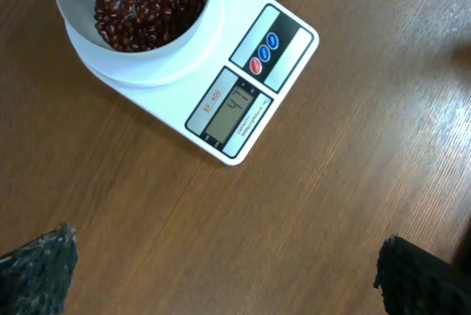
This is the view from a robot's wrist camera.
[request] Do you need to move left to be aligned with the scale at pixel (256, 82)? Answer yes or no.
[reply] No
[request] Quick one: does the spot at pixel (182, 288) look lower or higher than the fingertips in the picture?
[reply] Lower
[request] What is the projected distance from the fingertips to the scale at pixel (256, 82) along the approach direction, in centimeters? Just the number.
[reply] 22.4
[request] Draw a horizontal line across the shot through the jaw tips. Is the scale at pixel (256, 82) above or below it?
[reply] Above
